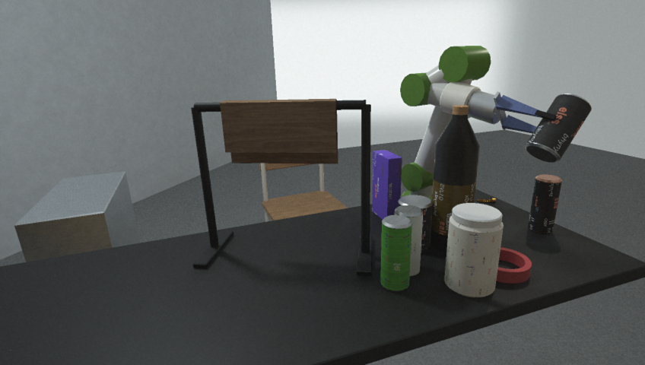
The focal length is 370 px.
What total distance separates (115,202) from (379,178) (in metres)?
0.951

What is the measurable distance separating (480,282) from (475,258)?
4.9cm

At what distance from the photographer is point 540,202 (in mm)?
866

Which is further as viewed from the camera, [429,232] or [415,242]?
[429,232]

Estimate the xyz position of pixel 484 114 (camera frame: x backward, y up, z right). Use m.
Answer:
(-0.803, 0.146, 0.349)

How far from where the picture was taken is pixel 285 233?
3.070ft

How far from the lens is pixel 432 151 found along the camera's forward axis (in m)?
0.968

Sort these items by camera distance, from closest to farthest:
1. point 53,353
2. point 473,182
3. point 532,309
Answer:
point 53,353 → point 532,309 → point 473,182

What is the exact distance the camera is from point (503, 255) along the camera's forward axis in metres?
0.777

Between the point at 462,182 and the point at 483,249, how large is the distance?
0.586ft

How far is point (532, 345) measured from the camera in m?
1.732

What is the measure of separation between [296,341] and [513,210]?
29.14 inches

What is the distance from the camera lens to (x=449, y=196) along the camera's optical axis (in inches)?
30.70

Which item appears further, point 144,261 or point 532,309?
point 144,261

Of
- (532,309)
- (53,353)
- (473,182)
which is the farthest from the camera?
(473,182)

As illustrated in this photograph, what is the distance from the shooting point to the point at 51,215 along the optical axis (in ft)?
3.737

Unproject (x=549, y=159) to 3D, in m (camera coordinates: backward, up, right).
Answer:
(-0.727, 0.045, 0.441)

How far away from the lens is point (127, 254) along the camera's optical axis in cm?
85.7

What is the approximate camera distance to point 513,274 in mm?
696

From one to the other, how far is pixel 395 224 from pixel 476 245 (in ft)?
0.451

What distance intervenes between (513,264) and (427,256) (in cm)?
17.1

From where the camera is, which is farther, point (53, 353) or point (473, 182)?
point (473, 182)

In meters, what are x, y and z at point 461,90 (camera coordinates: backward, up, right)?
(-0.834, 0.206, 0.309)
